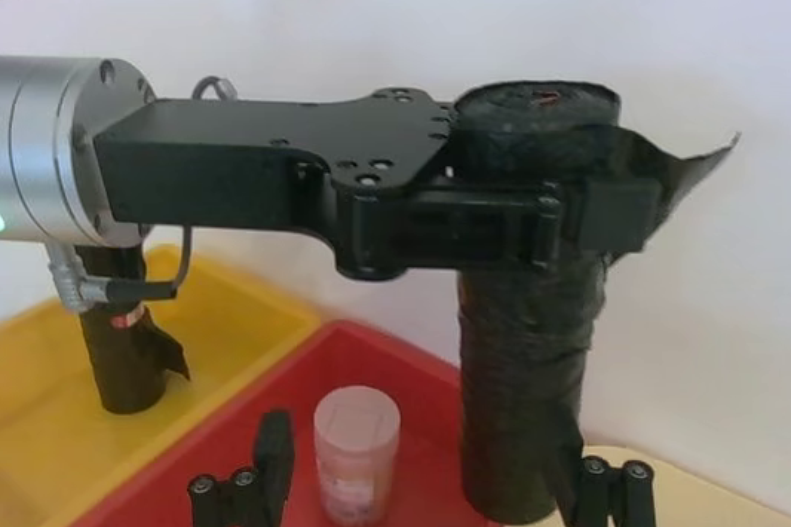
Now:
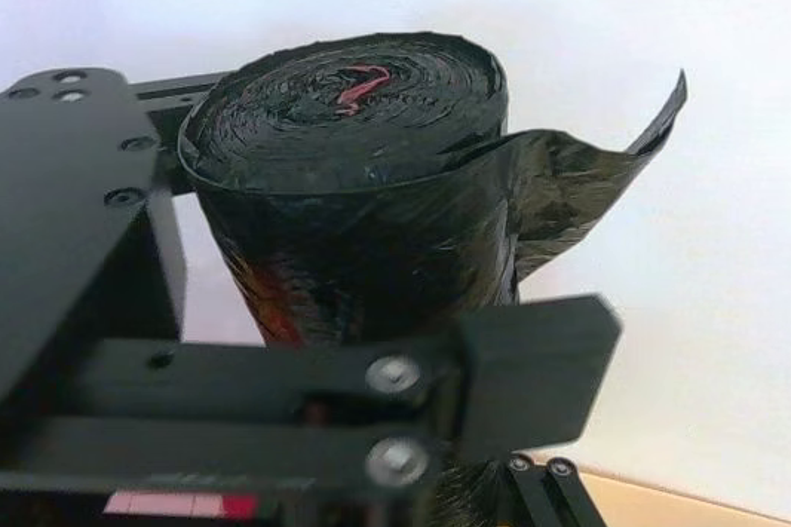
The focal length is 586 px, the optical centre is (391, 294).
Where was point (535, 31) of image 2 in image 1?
[698, 92]
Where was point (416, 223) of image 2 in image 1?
[578, 159]
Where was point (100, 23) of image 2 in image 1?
[384, 72]
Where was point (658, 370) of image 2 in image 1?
[788, 390]
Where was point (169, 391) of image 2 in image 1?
[460, 201]
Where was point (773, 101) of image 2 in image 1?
out of view
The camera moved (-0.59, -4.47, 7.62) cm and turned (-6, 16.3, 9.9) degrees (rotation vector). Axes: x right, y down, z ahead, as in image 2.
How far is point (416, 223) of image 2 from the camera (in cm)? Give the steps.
In image 1: (578, 159)
Lens distortion: small
Without the rotation = (578, 159) rotated by (6, -16.3, -9.9) degrees = (378, 84)
Disparity in y = 84 - 223 = -139 px
Pixels from centre = 84 - 294 = -210 px
Depth = (focal length * move down - pixels from centre * move ahead) / disparity = (586 * (-4.47) - (-210) * 7.62) / (-139) = (-2619.42 - (-1600.2)) / (-139) = -1019.22 / (-139) = 7.3 cm
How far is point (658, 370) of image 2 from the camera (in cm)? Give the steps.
In image 1: (788, 390)
Lens distortion: small
Without the rotation = (788, 390) rotated by (6, -16.3, -9.9) degrees = (582, 273)
Disparity in y = 273 - 370 = -97 px
Pixels from centre = 273 - 294 = -21 px
Depth = (focal length * move down - pixels from centre * move ahead) / disparity = (586 * (-4.47) - (-21) * 7.62) / (-97) = (-2619.42 - (-160.02)) / (-97) = -2459.4 / (-97) = 25.4 cm
